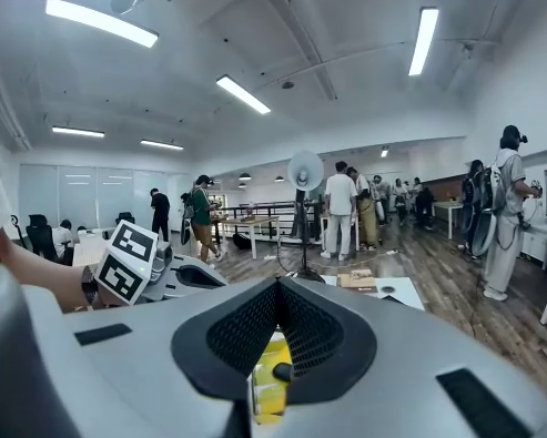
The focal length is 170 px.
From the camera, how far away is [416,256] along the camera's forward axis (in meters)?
2.318

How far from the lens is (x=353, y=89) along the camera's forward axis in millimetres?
2723

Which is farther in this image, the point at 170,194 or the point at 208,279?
the point at 170,194

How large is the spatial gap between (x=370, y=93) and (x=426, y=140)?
1522 millimetres

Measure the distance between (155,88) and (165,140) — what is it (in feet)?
8.829

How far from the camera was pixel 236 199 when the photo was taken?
6.473 m

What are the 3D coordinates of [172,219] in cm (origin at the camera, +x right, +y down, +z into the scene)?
(-366.4, 6.7, 565.3)

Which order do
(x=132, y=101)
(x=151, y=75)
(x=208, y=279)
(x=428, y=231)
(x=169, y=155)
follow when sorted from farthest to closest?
(x=169, y=155)
(x=428, y=231)
(x=132, y=101)
(x=151, y=75)
(x=208, y=279)

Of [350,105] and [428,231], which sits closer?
[350,105]

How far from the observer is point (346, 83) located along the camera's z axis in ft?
8.416

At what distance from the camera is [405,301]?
492 mm

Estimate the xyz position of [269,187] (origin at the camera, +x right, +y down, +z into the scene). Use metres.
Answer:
(-0.159, -1.083, 5.808)

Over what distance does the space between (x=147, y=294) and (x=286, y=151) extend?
4.192 meters

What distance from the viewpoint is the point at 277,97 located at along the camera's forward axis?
3265 millimetres

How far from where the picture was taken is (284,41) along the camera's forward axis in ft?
5.777

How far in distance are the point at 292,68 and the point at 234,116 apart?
2322mm

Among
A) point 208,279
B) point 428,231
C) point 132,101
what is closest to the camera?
point 208,279

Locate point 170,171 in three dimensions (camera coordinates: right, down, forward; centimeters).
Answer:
(-360.7, -157.9, 519.4)

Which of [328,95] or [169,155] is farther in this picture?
[169,155]

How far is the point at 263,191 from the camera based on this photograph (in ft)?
19.522

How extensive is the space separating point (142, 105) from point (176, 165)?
255.7 cm

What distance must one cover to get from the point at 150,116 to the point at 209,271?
17.725ft

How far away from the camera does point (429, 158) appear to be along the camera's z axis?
3.930 metres
